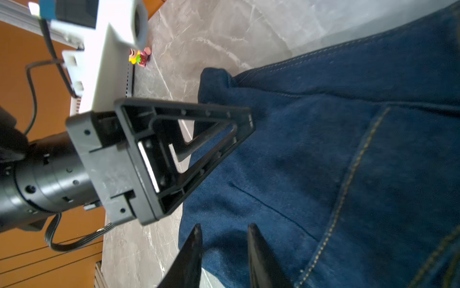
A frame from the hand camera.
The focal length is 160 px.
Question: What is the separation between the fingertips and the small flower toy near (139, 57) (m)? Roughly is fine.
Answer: Approximately 0.41 m.

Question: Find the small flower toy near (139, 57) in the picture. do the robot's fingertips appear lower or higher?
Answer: Lower.

